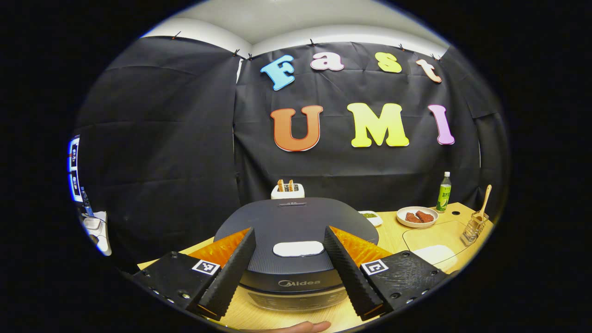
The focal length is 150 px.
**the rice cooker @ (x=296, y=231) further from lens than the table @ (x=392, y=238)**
No

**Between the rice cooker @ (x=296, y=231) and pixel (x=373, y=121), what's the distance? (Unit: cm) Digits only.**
78

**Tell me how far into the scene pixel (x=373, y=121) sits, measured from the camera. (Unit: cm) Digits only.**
69

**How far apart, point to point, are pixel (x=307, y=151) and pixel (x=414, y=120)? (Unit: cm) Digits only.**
67

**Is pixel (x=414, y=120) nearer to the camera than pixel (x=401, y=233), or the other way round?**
pixel (x=401, y=233)

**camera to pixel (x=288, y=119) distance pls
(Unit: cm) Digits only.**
80

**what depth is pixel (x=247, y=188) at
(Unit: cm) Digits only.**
88

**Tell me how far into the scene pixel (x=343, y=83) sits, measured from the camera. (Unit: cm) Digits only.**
71

